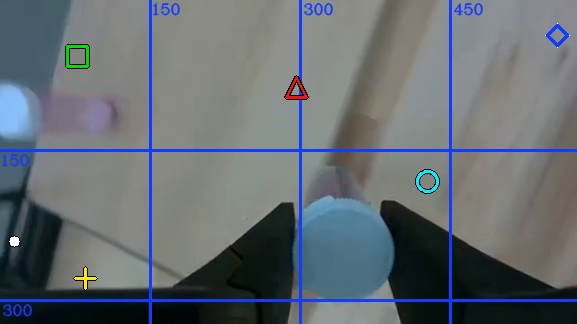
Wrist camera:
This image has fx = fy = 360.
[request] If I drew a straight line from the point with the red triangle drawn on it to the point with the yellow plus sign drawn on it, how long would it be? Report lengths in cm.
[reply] approximately 25.0 cm
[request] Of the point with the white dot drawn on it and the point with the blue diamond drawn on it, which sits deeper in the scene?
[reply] the point with the white dot drawn on it
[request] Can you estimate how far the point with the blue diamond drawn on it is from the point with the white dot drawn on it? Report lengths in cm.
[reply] approximately 42.4 cm
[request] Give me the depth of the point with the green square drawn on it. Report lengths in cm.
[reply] approximately 24.1 cm
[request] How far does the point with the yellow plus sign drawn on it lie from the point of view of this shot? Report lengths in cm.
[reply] approximately 31.0 cm
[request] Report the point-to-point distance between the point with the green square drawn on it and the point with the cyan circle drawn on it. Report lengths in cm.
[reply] approximately 24.6 cm
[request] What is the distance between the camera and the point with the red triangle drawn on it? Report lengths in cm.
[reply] approximately 20.3 cm
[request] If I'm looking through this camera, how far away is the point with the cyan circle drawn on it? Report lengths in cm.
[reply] approximately 23.1 cm
